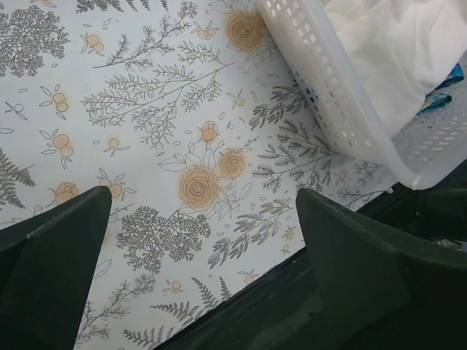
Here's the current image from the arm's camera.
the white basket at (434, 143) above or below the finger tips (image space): above
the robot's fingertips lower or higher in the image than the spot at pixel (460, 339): higher
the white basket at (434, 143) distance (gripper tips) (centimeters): 26.7
